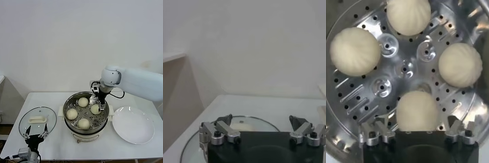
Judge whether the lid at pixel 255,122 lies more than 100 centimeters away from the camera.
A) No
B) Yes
A
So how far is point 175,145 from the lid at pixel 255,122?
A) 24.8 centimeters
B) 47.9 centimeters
A
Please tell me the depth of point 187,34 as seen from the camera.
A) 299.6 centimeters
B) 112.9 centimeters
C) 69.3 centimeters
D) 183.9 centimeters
C
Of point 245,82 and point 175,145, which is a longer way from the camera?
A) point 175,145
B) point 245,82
B
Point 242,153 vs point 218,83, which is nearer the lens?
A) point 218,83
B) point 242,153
B
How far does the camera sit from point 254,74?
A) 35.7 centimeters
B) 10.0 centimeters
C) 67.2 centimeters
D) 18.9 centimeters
C
